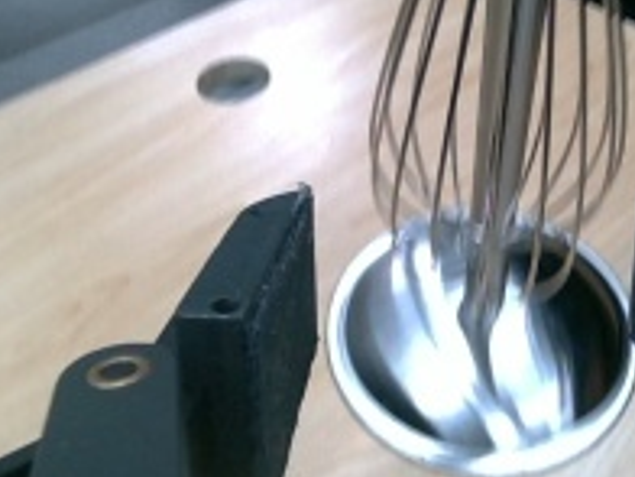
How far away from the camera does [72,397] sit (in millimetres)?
68

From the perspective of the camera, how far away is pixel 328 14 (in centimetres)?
51.9

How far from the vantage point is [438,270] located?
342 mm

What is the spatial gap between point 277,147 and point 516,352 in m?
0.194

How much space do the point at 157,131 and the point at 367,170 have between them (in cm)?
13.6

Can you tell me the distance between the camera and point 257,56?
1.612ft

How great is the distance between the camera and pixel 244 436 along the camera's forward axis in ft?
0.251

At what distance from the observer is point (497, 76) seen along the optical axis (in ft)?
0.712

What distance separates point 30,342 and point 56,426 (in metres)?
0.312

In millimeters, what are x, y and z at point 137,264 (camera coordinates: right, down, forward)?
(-91, 13, 378)

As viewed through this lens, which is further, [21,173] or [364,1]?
[364,1]

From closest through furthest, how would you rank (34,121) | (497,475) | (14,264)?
1. (497,475)
2. (14,264)
3. (34,121)

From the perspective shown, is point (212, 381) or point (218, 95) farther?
point (218, 95)

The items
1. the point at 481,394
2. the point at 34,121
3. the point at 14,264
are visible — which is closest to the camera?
the point at 481,394

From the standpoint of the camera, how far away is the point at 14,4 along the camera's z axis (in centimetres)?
167.9

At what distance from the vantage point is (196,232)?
1.280 ft

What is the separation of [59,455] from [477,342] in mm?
275

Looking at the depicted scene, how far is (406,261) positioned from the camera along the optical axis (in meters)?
0.352

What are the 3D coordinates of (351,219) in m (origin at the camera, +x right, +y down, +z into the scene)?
(0.019, -0.011, 0.385)

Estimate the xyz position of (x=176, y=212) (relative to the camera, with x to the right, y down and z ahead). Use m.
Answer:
(-0.076, -0.015, 0.400)

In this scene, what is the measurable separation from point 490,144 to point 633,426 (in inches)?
5.72

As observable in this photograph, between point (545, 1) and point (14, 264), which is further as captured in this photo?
point (14, 264)

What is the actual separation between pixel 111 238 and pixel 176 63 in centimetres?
15.8
